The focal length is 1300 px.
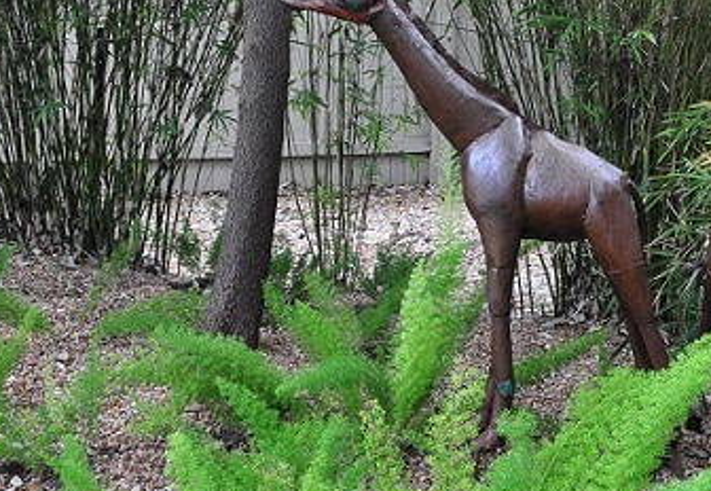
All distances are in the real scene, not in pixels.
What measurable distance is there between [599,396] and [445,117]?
635 millimetres

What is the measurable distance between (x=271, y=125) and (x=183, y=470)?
3.76 feet

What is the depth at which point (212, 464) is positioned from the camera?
80.8 inches

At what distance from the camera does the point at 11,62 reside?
394 cm

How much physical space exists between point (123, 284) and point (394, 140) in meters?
3.49

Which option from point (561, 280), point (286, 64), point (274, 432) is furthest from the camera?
point (561, 280)

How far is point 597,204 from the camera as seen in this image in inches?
95.9

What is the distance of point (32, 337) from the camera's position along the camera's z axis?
3.29 m

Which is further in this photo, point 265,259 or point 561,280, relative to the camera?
point 561,280

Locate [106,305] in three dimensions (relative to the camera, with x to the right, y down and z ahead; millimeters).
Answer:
(-700, 170, 3671)

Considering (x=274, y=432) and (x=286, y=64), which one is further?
(x=286, y=64)

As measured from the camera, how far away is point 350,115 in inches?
174

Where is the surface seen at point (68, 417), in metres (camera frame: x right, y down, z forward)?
(-0.57, 0.34, 2.61)

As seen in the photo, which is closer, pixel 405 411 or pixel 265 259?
pixel 405 411

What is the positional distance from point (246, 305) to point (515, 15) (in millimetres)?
1047

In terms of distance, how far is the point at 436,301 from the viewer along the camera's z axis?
2621 mm

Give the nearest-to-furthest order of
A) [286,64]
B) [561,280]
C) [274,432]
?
1. [274,432]
2. [286,64]
3. [561,280]

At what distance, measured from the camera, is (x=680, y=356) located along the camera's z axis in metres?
2.11

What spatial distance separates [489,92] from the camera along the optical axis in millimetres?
2523

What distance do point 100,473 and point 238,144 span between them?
2.58 feet

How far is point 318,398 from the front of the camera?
8.76 feet

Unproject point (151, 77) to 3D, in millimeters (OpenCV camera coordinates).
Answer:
(-650, -535, 4121)

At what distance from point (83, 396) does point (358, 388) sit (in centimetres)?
55
